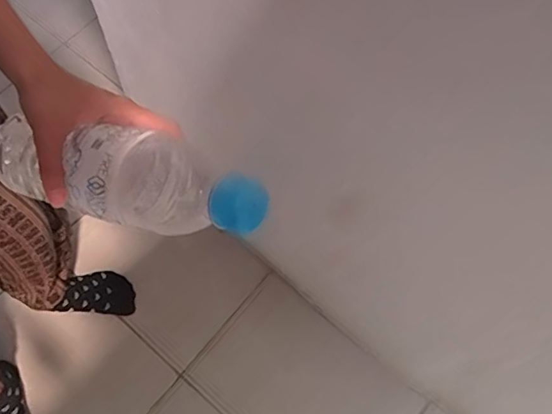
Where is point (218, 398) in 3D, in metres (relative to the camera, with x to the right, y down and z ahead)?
(-0.112, 0.376, 0.989)

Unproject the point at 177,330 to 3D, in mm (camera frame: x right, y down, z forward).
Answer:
(-200, 252, 1026)

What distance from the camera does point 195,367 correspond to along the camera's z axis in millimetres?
1006

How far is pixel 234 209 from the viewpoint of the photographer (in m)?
0.270

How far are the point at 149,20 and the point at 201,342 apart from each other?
0.653 metres

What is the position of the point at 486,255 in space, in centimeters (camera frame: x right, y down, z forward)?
(19.7, 4.6, 49.0)

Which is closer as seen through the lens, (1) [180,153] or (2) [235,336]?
(1) [180,153]

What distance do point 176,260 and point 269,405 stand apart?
1.133ft

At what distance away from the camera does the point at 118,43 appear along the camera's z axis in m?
0.747

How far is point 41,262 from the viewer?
80.1 centimetres

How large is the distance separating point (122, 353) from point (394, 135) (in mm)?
763

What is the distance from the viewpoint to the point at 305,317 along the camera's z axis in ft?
3.437

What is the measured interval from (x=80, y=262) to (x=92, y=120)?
774mm

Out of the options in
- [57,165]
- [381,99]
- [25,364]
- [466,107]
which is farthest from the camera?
[25,364]

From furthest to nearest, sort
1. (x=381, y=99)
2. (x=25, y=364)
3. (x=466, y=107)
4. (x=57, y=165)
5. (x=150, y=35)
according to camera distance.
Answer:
1. (x=25, y=364)
2. (x=150, y=35)
3. (x=381, y=99)
4. (x=466, y=107)
5. (x=57, y=165)

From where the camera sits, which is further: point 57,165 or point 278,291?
point 278,291

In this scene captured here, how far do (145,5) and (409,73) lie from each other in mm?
349

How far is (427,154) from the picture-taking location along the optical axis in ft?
1.496

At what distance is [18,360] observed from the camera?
0.961 m

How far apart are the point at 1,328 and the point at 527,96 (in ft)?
3.337

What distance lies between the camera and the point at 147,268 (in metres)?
1.054

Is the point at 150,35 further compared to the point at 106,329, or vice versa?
the point at 106,329

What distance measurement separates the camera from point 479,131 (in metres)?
0.407
